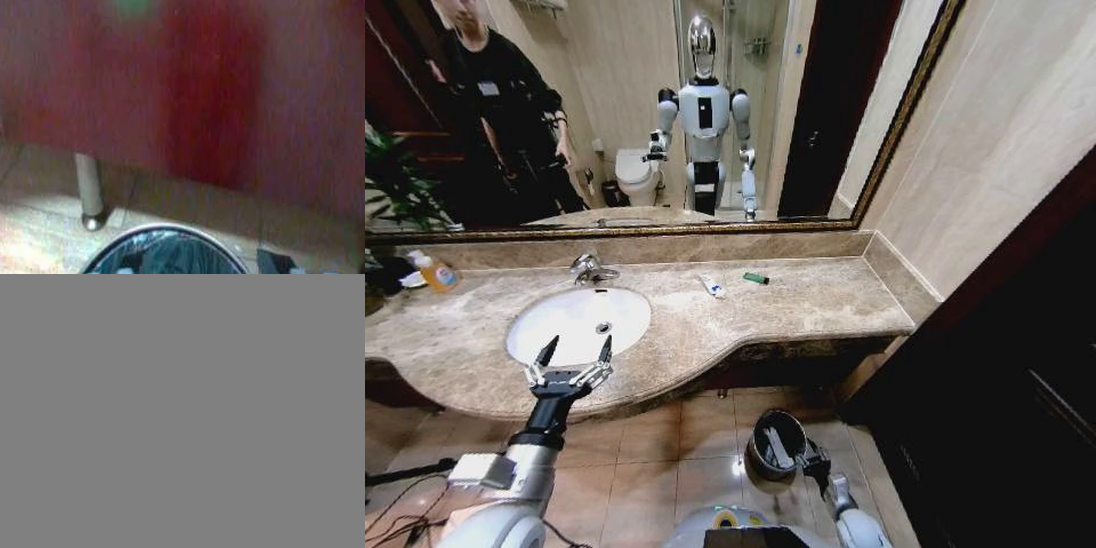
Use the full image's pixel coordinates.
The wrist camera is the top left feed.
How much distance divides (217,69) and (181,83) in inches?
2.22

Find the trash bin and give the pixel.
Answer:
(120,254)

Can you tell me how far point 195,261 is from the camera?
20.11 inches

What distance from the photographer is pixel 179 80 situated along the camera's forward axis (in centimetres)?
53.4

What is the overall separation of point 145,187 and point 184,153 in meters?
0.294

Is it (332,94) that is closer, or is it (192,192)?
(332,94)

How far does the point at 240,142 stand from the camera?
0.569 metres

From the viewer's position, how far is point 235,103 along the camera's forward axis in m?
0.536

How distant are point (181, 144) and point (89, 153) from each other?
17.0 centimetres

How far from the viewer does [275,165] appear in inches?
22.79

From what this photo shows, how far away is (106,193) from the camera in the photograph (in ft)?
2.807

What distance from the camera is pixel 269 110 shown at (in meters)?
0.532

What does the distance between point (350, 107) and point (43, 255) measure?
2.007ft

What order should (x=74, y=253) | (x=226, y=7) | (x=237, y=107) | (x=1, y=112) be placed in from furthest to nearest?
(x=74, y=253), (x=1, y=112), (x=237, y=107), (x=226, y=7)

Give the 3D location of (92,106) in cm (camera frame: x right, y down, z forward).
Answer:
(-14.5, -3.6, 58.7)

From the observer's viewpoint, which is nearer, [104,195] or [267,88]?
[267,88]

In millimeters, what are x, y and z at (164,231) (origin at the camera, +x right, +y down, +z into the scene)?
(-25, 96, 493)

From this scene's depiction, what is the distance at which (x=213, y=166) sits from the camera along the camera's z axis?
602 mm
